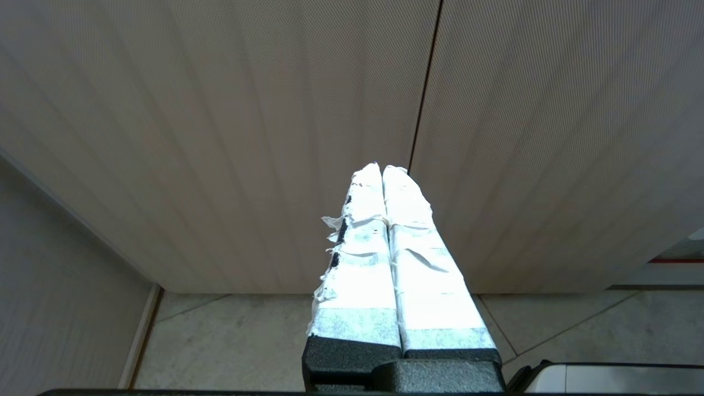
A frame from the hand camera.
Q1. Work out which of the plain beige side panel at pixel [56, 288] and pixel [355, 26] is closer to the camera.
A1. Pixel [355, 26] is nearer.

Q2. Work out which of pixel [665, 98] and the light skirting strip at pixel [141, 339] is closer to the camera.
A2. Pixel [665, 98] is nearer.

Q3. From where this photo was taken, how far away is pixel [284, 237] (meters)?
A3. It's roughly 0.512 meters from the lens.

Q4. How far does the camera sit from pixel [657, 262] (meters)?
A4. About 0.675 meters.

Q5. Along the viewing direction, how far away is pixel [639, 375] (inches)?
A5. Somewhere near 18.3 inches.

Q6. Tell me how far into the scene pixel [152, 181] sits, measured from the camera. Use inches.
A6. It's roughly 16.2 inches from the lens.

